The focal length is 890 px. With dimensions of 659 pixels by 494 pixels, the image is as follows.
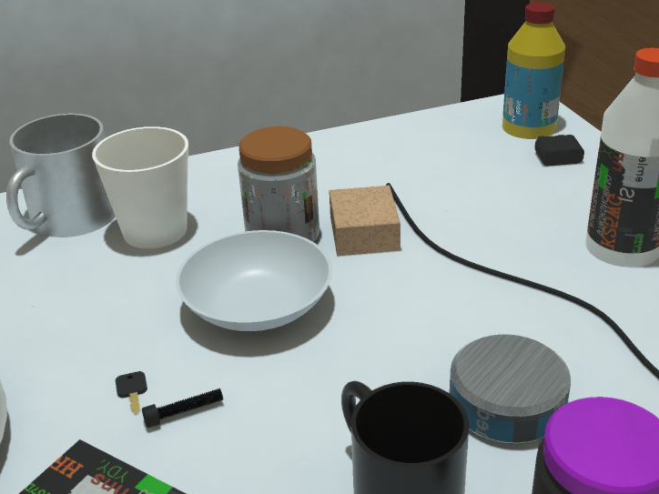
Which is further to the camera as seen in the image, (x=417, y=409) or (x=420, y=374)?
(x=420, y=374)

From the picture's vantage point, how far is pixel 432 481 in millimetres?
523

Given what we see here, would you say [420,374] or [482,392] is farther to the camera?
[420,374]

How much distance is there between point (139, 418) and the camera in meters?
0.665

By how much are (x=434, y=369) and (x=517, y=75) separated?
412 millimetres

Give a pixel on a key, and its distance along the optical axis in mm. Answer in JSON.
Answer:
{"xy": [131, 388], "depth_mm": 688}

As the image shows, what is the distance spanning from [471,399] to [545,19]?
1.602 feet

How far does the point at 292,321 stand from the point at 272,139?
0.169 m

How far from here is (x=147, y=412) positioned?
649 mm

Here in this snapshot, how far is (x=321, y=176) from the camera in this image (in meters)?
0.953

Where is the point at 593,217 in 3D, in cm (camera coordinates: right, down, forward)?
(23.6, -2.6, 80.0)

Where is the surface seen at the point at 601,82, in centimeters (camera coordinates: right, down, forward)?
(85.0, -51.6, 279.4)

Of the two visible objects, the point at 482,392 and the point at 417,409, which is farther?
the point at 482,392

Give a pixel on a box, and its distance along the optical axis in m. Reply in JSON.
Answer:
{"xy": [364, 220], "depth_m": 0.818}

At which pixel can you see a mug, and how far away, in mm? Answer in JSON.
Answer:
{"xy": [406, 438], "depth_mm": 596}

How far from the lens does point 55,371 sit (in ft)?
2.336

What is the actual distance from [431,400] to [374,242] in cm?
27.3

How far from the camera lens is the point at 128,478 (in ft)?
1.925

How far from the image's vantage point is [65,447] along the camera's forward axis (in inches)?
25.37

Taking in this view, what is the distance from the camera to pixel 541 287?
0.771 m
